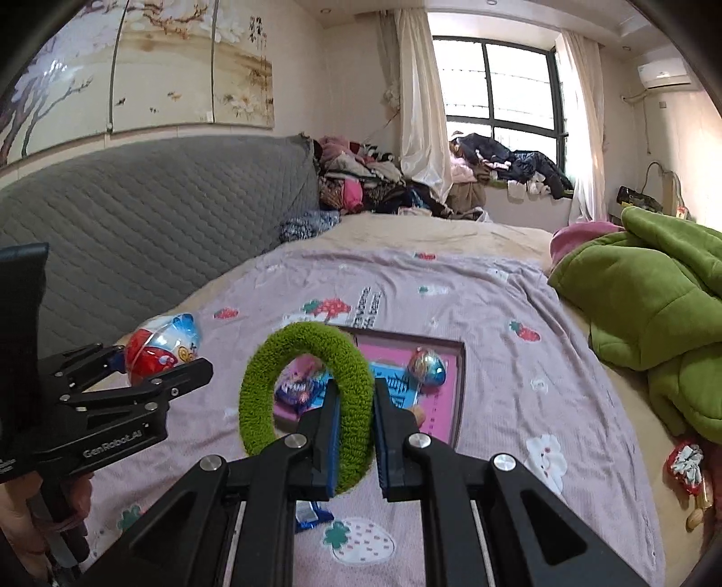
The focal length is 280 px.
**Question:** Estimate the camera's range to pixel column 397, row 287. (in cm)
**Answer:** 71.2 centimeters.

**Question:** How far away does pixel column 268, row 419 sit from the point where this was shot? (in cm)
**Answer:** 12.0 centimeters.

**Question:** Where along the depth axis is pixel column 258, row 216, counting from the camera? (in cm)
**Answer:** 118.0 centimeters.

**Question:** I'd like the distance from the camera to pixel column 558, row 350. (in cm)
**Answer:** 44.8 centimeters.

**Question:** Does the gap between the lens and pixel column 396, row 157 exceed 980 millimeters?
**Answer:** Yep.

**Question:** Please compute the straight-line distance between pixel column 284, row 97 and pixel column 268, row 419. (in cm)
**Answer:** 222.8 centimeters.

